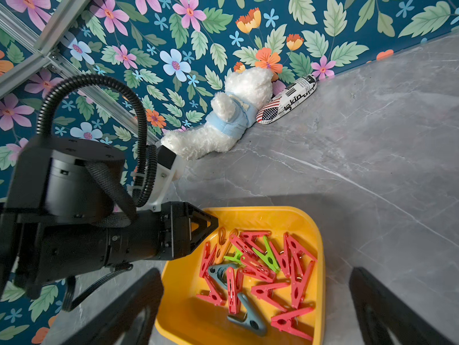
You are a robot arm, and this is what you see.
Would the red clothespin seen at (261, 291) need a longer hook than the white teddy bear to pull it in to the camera?
no
If the lens is focused on the red clothespin, should I tell the photographer to turn the focus farther or nearer to sharpen the white teddy bear?
farther
